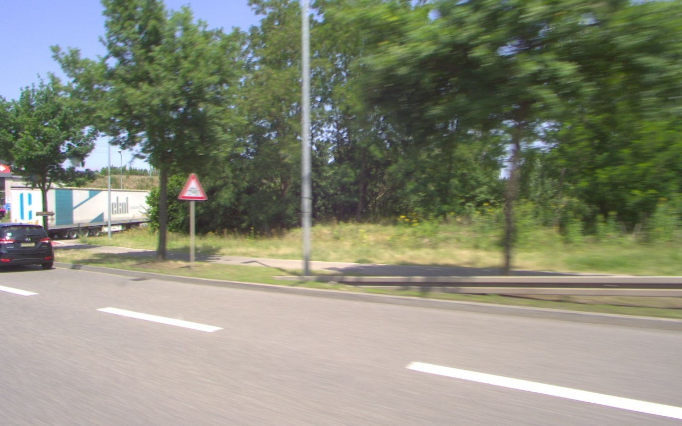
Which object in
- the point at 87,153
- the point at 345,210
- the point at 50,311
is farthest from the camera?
the point at 345,210

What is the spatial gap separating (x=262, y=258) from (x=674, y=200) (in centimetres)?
1412

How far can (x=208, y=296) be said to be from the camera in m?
8.69

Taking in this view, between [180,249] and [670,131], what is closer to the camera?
[670,131]

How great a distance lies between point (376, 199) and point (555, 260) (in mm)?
23568

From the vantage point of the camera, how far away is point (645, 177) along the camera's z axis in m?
14.9

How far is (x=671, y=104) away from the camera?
749 cm

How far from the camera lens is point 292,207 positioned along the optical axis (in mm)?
22891

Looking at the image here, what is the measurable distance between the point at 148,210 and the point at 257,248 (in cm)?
2061

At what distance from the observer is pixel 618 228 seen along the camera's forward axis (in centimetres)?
1476

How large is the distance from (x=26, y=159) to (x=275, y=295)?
15493 mm

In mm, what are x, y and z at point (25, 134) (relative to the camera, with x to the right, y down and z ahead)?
(-13528, -3216, 17181)

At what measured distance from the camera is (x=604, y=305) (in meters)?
7.13

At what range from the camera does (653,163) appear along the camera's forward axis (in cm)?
1454

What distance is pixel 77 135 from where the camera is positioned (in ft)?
66.0

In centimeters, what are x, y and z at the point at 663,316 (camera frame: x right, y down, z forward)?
(478, 149, 621)

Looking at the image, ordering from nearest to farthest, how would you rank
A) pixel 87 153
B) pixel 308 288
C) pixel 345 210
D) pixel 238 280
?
pixel 308 288 → pixel 238 280 → pixel 87 153 → pixel 345 210

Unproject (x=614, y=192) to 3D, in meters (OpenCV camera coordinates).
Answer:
(11.56, -0.82, 17.78)

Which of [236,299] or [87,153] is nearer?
[236,299]

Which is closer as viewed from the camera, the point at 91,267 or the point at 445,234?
the point at 91,267

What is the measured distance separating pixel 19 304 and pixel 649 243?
57.4 feet

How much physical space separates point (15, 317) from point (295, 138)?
658 inches

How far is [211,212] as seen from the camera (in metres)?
29.7
